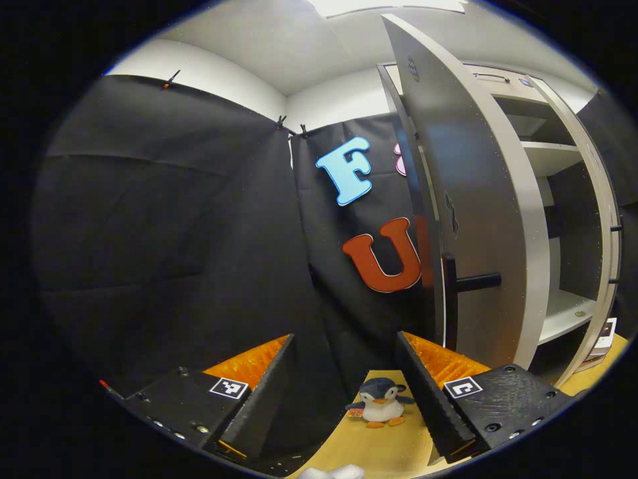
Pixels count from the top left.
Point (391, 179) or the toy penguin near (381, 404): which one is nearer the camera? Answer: Pretty sure it's the toy penguin near (381, 404).
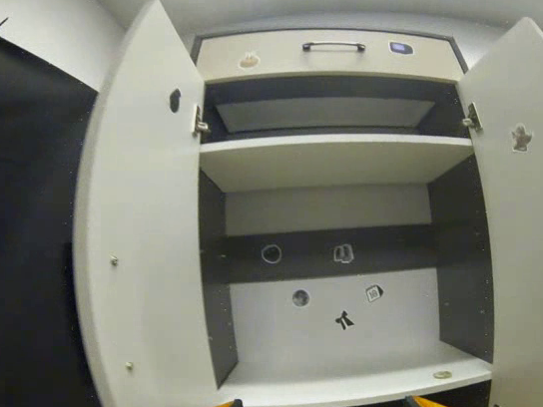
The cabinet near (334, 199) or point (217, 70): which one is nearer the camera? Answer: Pretty sure it's point (217, 70).
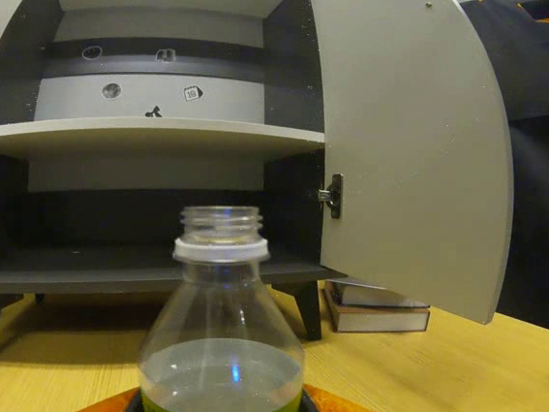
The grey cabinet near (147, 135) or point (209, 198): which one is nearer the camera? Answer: Pretty sure it's the grey cabinet near (147, 135).
